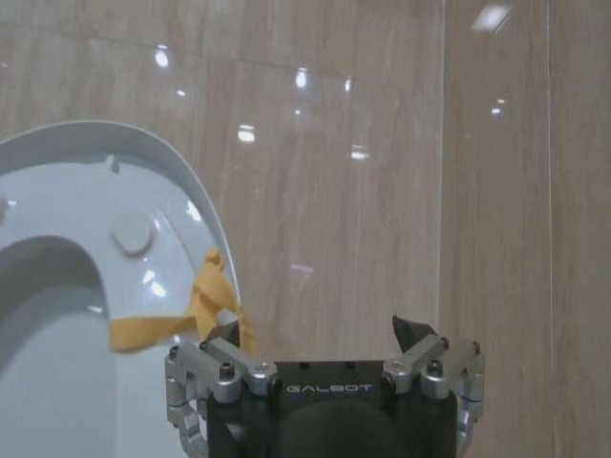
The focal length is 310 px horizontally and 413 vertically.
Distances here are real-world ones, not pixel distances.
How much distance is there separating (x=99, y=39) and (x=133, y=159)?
396mm

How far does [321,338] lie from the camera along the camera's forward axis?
1.747 feet

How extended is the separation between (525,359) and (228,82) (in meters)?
0.58

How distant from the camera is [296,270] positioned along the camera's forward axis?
55.0cm

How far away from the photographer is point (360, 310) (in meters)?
0.55

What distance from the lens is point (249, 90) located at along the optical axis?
60.0 centimetres

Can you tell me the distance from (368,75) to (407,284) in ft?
1.06

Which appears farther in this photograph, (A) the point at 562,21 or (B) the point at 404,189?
(B) the point at 404,189

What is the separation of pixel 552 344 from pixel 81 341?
1.567 feet

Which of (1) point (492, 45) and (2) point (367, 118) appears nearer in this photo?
(1) point (492, 45)

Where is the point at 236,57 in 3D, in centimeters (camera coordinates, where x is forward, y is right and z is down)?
(60.8, -14.6, -25.7)

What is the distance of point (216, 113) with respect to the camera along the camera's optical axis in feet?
1.92

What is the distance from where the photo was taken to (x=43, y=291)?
279 mm

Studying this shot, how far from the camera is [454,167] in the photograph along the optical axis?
58.9 centimetres

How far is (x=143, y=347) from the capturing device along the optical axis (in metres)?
0.23

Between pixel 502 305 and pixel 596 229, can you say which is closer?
pixel 596 229

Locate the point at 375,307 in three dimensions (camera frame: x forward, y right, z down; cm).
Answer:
(54.9, 11.7, 10.2)
